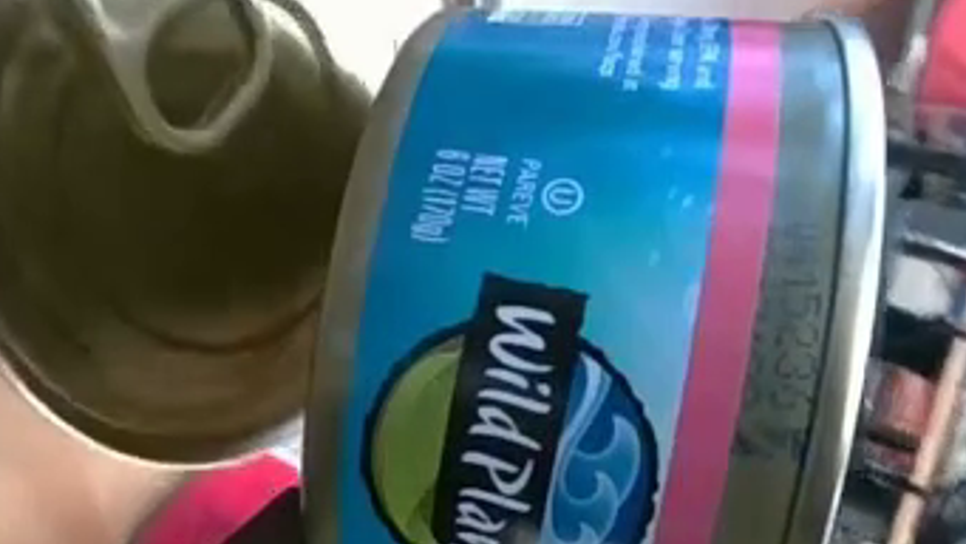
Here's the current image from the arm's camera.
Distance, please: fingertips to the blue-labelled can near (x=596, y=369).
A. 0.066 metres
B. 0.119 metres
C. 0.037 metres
C
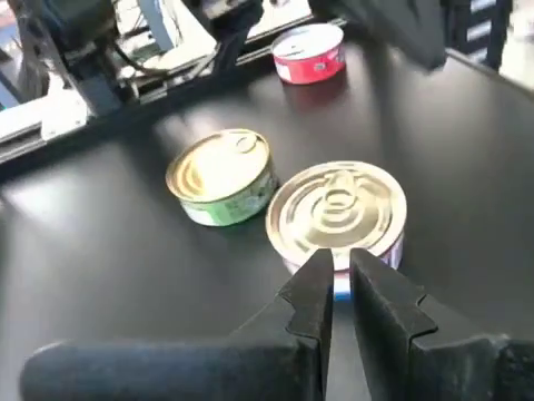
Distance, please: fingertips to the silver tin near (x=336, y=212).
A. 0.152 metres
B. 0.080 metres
B
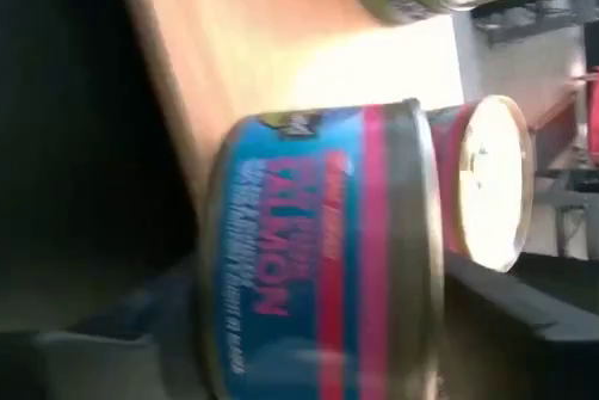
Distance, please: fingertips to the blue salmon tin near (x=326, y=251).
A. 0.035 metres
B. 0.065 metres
A
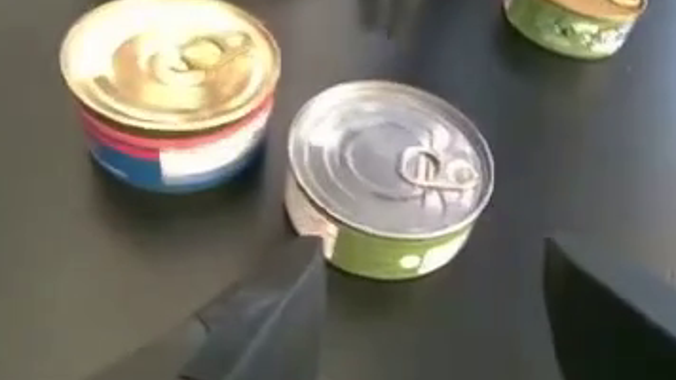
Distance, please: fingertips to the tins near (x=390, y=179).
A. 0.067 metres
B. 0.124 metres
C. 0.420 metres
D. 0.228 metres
B
